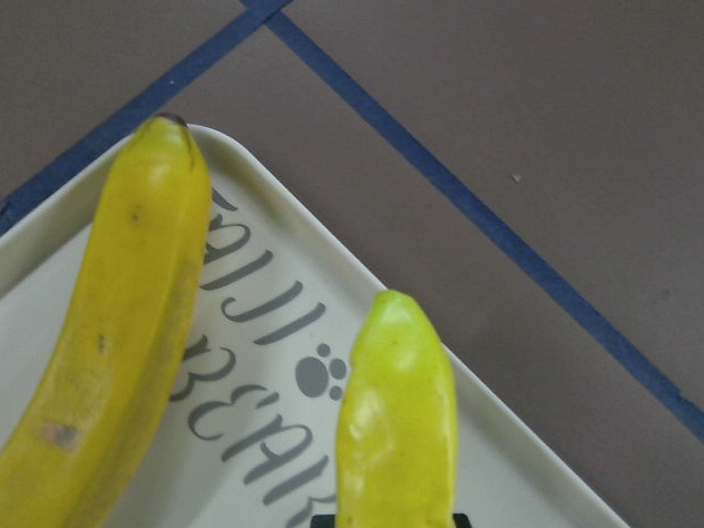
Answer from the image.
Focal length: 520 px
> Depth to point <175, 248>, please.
14.6 cm.
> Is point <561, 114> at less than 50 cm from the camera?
Yep.
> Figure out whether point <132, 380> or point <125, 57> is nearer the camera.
Point <132, 380>.
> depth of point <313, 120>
21.0 cm.
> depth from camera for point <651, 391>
20.3 cm.
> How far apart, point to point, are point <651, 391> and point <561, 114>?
12.0 cm.
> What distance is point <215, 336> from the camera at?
18.3 cm.
